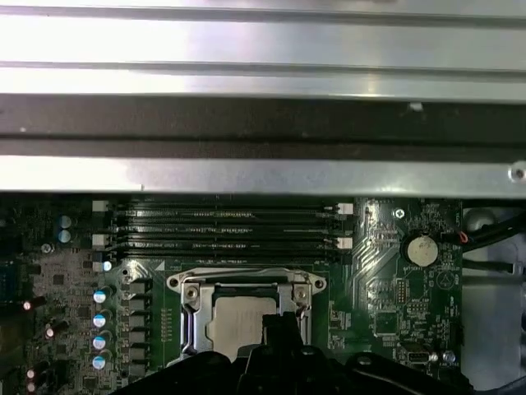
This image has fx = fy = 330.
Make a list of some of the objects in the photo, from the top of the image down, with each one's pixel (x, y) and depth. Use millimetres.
black cable: [467, 203], 227 mm
cylindrical capacitor: [65, 221], 201 mm
black cable: [518, 223], 222 mm
cylindrical capacitor: [64, 236], 201 mm
black cable: [500, 237], 221 mm
black cable: [491, 266], 231 mm
green computer motherboard: [85, 294], 209 mm
cylindrical capacitor: [100, 295], 201 mm
cylindrical capacitor: [39, 301], 203 mm
metal CPU socket bracket: [223, 309], 203 mm
cylindrical capacitor: [103, 317], 202 mm
cylindrical capacitor: [53, 330], 200 mm
cylindrical capacitor: [103, 339], 201 mm
cylindrical capacitor: [103, 357], 204 mm
cylindrical capacitor: [39, 368], 201 mm

